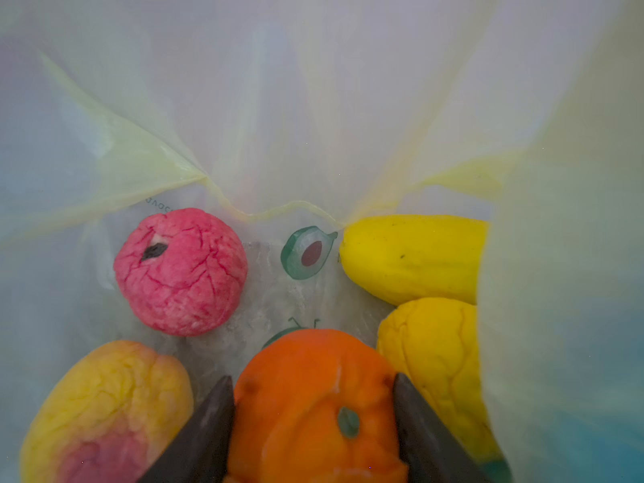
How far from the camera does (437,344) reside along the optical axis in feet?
0.41

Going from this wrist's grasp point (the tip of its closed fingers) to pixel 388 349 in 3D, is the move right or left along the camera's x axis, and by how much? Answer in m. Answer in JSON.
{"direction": "right", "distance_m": 0.037}

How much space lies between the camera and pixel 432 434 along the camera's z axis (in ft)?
0.23

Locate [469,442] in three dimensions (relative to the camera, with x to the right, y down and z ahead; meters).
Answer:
(0.057, 0.074, 0.111)

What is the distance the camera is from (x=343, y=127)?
27.5 cm

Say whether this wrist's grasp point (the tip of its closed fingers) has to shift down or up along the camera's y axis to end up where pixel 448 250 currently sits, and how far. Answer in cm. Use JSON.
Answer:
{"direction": "up", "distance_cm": 4.4}

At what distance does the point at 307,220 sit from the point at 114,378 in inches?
5.92

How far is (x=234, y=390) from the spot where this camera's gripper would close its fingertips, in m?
0.03

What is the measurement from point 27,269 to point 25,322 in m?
0.04

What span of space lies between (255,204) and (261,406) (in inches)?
6.61

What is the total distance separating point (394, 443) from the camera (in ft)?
0.27

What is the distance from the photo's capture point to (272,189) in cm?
23.5

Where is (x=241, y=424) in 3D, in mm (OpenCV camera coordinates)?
(-24, 50, 80)

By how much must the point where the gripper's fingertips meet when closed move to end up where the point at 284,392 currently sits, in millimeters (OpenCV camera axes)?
(-6, -7, -15)

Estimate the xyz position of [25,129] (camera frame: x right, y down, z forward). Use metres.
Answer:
(-0.289, -0.102, 0.248)

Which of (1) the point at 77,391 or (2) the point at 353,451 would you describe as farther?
(1) the point at 77,391

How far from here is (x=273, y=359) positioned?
9.1 centimetres

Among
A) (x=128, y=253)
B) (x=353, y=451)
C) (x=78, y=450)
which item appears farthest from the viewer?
(x=128, y=253)

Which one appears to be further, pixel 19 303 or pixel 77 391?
pixel 19 303

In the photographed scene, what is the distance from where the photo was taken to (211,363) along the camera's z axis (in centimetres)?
17.1

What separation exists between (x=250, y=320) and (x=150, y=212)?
121mm

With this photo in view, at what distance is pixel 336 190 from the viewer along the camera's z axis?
238mm

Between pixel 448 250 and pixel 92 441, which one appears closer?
pixel 92 441

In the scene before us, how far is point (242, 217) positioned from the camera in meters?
0.22

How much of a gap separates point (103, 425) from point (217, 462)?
7.2 centimetres

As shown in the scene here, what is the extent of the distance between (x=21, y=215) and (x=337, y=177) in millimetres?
259

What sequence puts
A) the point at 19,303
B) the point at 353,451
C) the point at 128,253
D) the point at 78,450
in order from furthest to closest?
1. the point at 19,303
2. the point at 128,253
3. the point at 78,450
4. the point at 353,451
